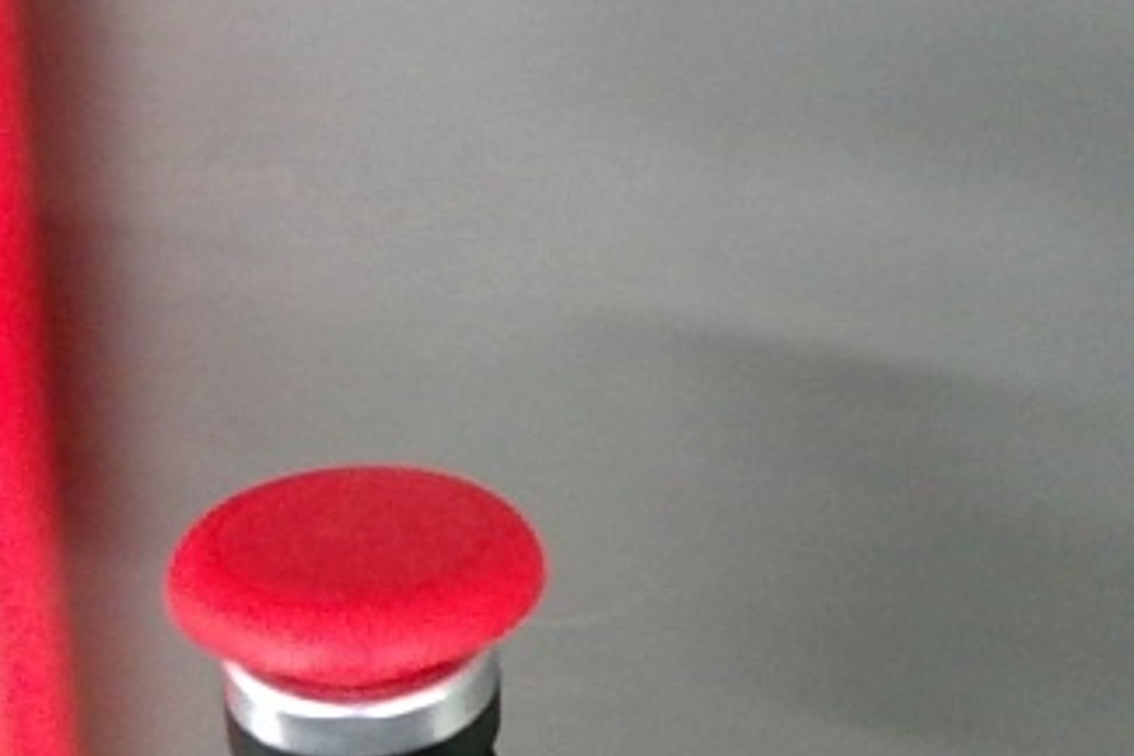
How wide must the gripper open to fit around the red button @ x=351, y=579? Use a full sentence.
A grasp on the red button @ x=351, y=579 requires a jaw opening of about 36 mm.
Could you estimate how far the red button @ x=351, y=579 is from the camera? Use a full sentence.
The red button @ x=351, y=579 lies at roughly 129 mm from the camera.
